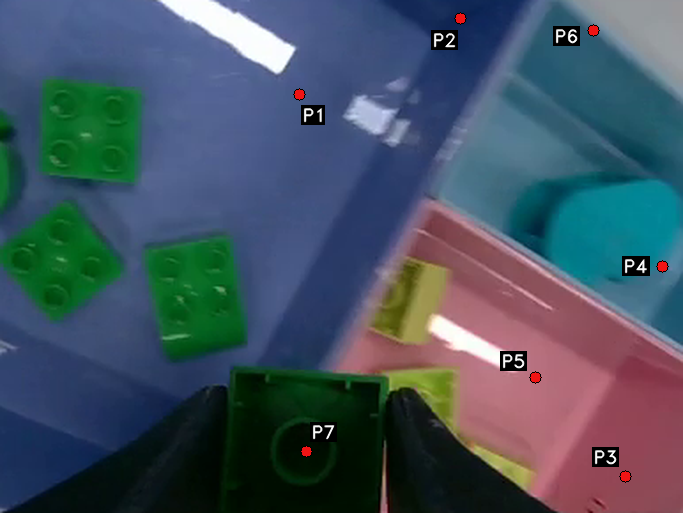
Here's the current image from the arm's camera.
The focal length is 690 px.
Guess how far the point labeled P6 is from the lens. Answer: About 23.1 cm.
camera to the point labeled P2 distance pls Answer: About 27.0 cm.
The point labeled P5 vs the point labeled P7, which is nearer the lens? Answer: The point labeled P7.
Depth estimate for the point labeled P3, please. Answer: About 29.9 cm.
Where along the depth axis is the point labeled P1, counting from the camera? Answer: About 27.2 cm.
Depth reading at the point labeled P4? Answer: About 33.2 cm.
